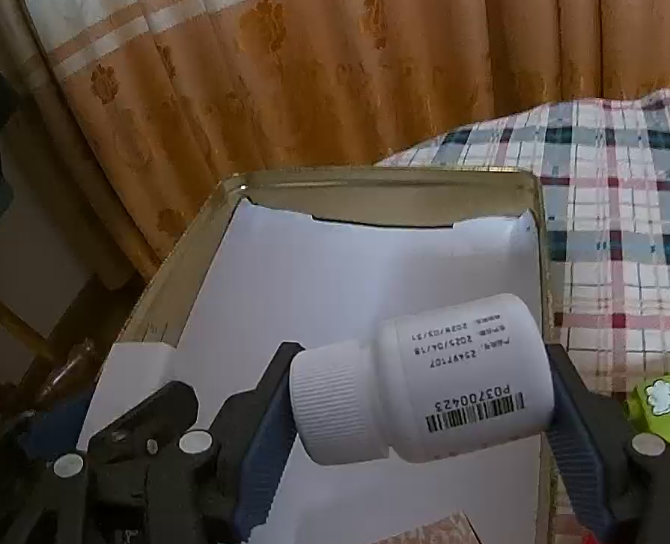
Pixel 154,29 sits 61.9 centimetres from the camera.
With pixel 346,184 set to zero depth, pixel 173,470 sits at -20.5 centimetres.
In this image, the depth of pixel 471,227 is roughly 25.8 centimetres.
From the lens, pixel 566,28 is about 41.3 centimetres away.
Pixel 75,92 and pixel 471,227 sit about 87.8 centimetres from each other.
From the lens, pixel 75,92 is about 78.3 centimetres away.
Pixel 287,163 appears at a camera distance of 72.7 centimetres.
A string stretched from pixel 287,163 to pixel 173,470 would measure 68.7 centimetres.
